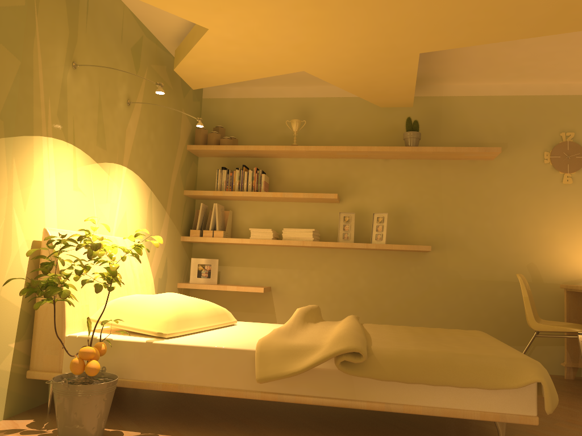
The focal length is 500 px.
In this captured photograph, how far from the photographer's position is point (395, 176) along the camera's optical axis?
4.38m

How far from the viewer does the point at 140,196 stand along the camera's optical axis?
3.56 metres

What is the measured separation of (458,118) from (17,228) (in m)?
3.49

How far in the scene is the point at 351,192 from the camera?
443cm

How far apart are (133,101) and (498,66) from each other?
2.77 m

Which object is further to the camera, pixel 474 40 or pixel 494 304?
pixel 494 304

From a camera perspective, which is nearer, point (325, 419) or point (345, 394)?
point (345, 394)

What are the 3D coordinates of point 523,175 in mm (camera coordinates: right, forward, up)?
(1941, 4213, 354)

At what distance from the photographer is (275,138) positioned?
4.59 metres

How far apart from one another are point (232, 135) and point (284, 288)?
1.48 metres

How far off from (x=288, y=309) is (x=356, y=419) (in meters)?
1.89

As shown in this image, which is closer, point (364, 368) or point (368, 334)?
point (364, 368)

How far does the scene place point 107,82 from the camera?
308 cm

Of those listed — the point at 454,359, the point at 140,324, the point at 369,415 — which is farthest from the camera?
the point at 369,415

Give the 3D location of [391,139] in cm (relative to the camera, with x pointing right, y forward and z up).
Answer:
(89, 442, 69)

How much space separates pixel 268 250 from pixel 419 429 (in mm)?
2332

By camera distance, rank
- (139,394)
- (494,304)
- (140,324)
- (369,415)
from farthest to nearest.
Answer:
(494,304), (139,394), (369,415), (140,324)

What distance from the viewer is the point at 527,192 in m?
4.19

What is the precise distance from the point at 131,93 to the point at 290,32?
117cm

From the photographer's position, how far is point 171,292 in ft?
13.7

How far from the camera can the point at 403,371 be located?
2068 millimetres

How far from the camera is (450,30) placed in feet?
9.53

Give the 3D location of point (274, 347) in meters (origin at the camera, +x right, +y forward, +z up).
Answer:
(-0.07, 2.19, -0.56)
